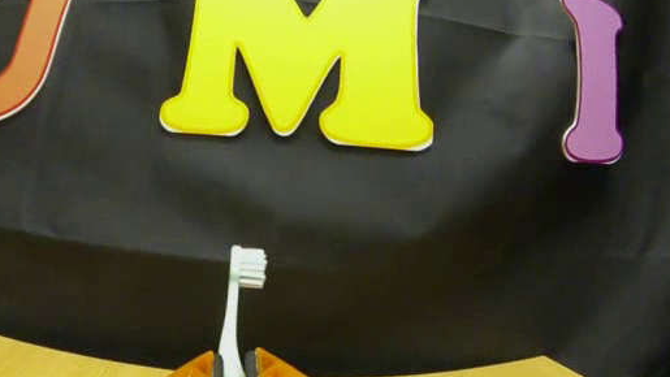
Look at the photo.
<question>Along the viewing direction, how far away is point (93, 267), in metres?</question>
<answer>From the lens, point (93, 267) is about 0.42 m away.</answer>
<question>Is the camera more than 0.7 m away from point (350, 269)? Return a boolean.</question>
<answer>false</answer>
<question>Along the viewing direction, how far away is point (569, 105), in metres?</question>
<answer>The range from the camera to point (569, 105) is 0.54 m.</answer>
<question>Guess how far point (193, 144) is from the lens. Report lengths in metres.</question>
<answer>The distance from the camera to point (193, 144) is 0.46 m.</answer>
